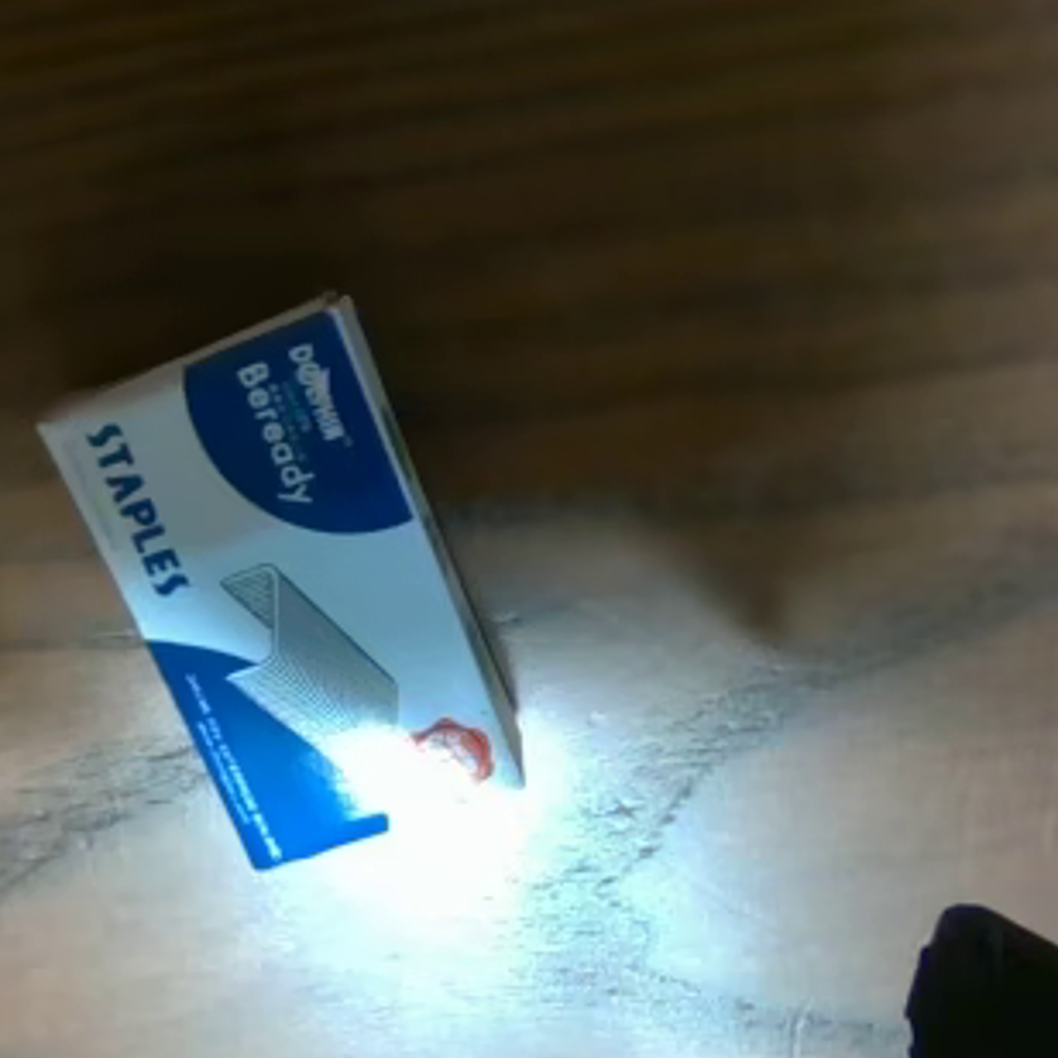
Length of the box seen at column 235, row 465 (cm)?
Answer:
about 4.9 centimetres
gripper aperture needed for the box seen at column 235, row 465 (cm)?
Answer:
about 2.9 centimetres
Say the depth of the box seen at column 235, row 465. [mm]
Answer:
about 102 millimetres
